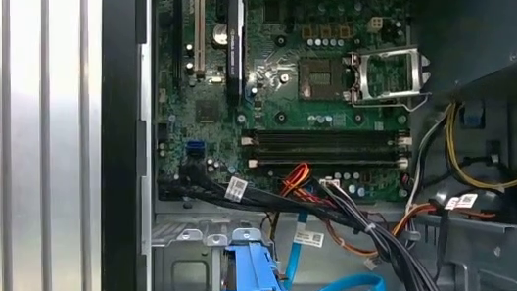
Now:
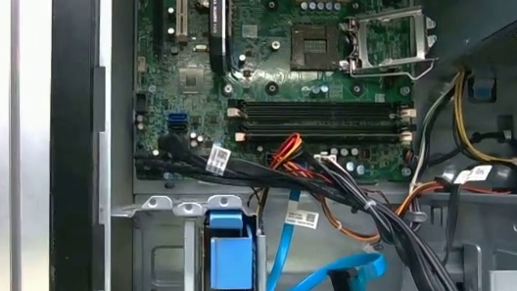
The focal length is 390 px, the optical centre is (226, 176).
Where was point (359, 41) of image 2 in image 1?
[361, 74]
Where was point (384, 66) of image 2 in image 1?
[383, 98]
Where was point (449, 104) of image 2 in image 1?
[443, 131]
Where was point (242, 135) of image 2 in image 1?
[255, 162]
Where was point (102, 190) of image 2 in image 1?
[144, 226]
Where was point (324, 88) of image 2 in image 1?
[328, 118]
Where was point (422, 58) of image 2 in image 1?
[417, 92]
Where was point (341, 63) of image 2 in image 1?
[344, 94]
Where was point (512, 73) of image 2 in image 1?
[499, 104]
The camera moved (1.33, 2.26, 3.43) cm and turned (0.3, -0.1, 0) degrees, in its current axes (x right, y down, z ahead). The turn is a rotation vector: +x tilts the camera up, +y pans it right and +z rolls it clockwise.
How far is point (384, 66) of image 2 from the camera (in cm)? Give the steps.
Same point in image 1: (383, 98)
Lens distortion: small
Without the rotation = (383, 98) rotated by (-0.3, 0.1, 0) degrees = (384, 100)
Disparity in y = 100 − 66 = 34 px
Pixels from centre = 100 − 176 = -76 px
Depth = (focal length × move down − pixels from centre × move ahead) ÷ disparity = (390 × 2.26 − (-76) × 3.43) ÷ 34 = (881.4 − (-260.68)) ÷ 34 = 1142.08 ÷ 34 = 33.6 cm
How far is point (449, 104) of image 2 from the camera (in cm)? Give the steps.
Same point in image 1: (443, 131)
Lens distortion: small
Without the rotation = (443, 131) rotated by (-0.3, 0.1, 0) degrees = (444, 133)
Disparity in y = 133 − 104 = 29 px
Pixels from centre = 133 − 176 = -43 px
Depth = (focal length × move down − pixels from centre × move ahead) ÷ disparity = (390 × 2.26 − (-43) × 3.43) ÷ 29 = (881.4 − (-147.49)) ÷ 29 = 1028.89 ÷ 29 = 35.5 cm
